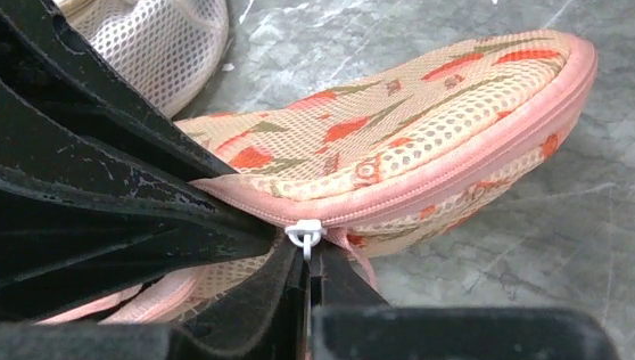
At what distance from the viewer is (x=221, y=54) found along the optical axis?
1.108 feet

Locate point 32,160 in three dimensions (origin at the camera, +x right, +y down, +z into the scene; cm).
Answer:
(-5.0, -0.4, 8.8)

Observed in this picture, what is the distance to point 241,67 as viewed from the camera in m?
0.339

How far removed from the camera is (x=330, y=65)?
12.34 inches

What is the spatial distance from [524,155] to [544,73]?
2.6 centimetres

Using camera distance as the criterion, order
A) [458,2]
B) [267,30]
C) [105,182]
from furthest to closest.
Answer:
[267,30]
[458,2]
[105,182]

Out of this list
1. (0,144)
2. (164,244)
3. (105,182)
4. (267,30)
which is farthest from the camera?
(267,30)

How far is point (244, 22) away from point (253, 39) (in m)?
0.018

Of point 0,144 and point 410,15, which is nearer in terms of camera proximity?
point 0,144

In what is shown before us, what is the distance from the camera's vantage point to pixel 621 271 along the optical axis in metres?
0.225

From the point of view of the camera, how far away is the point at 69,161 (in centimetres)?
9.7

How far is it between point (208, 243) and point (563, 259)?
7.11 inches

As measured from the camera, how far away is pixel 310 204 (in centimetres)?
12.2

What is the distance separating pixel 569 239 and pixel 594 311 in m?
0.035

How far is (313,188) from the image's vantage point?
0.124m

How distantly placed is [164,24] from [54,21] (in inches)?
8.40

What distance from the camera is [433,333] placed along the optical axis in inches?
1.28

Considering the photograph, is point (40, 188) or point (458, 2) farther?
point (458, 2)

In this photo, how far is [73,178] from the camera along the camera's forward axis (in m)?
0.097

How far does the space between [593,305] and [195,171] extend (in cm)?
19.7

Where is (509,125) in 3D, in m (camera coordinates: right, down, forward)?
(0.051, -0.014, 0.129)

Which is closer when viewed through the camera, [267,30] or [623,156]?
[623,156]

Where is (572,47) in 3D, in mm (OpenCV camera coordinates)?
(78, -40, 146)
